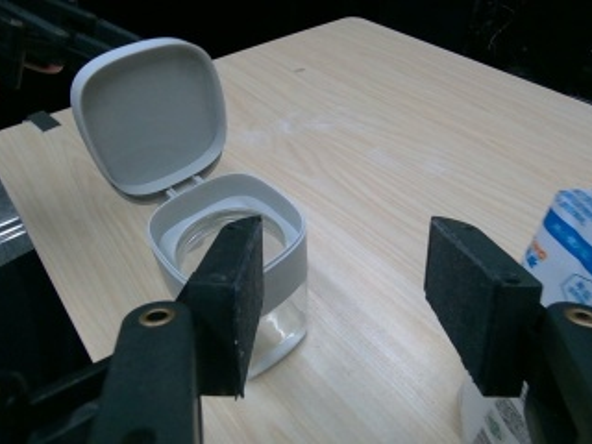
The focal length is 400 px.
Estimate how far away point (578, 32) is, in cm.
152.6
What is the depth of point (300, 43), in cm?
62.5
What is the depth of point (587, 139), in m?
0.447
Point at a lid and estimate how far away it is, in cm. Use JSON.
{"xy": [147, 106], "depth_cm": 20.7}
